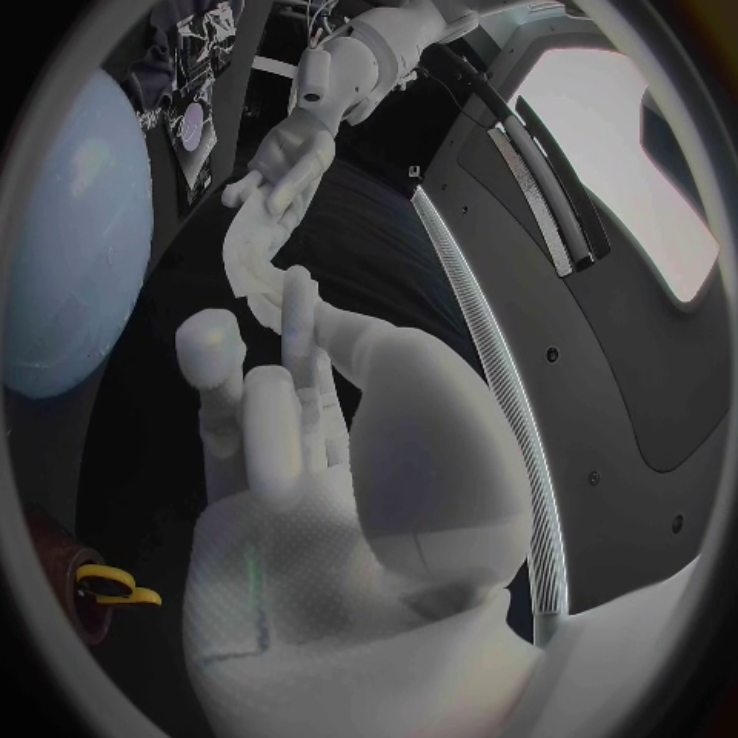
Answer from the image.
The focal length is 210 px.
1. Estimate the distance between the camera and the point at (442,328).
133.5 cm
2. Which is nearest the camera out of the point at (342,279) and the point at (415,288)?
The point at (342,279)
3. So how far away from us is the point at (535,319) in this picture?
105.2 cm
